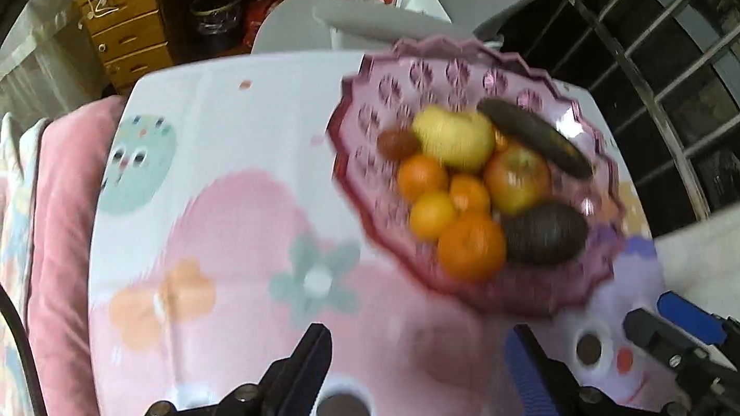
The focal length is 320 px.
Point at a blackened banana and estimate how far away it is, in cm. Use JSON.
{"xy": [536, 136], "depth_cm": 24.2}
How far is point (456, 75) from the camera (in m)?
0.290
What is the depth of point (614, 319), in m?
0.307
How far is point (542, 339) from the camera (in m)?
0.275
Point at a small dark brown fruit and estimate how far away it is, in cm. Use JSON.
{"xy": [398, 143], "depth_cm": 23.8}
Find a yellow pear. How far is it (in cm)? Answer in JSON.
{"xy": [455, 137], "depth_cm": 23.7}
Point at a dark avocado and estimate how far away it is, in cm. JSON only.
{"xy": [544, 231], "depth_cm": 22.2}
